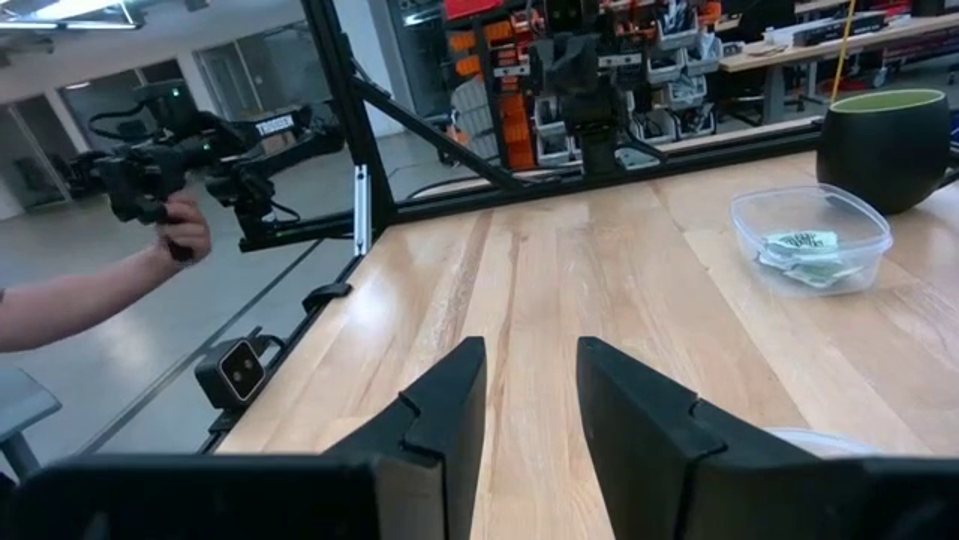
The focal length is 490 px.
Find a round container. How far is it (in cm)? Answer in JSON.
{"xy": [800, 209], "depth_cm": 51.4}
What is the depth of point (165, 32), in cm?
420.4
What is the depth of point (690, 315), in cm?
39.8
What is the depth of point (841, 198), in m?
0.450
